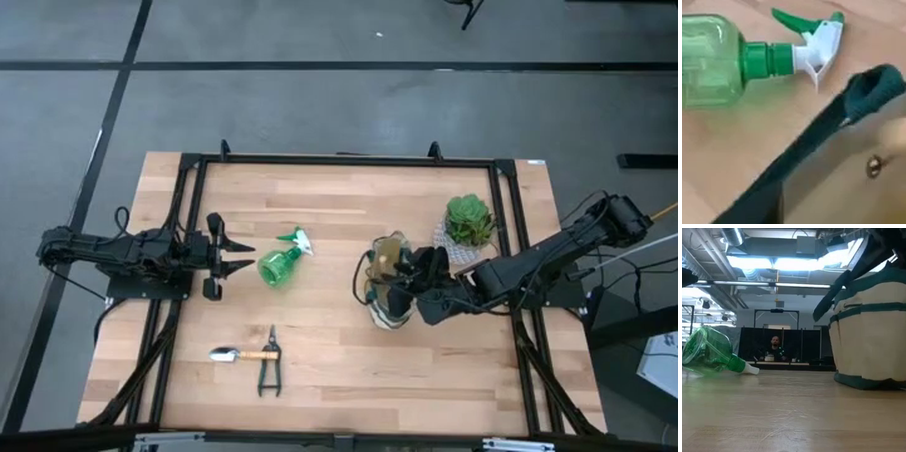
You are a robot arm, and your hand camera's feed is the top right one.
Comparing the surface at (791, 127) and the surface at (684, 122), the more distant object is the surface at (684, 122).
From the camera's viewpoint, the farther of the surface at (829, 68) and the surface at (880, 82) is the surface at (829, 68).
The surface at (819, 33) is at a depth of 38 centimetres.
Along the camera's viewing axis, the surface at (794, 7) is 46 centimetres out.
Seen from the camera, the surface at (833, 45) lies at a depth of 38 centimetres.
The real-world distance between the surface at (880, 82) and the surface at (684, 122) is approximately 29 centimetres.
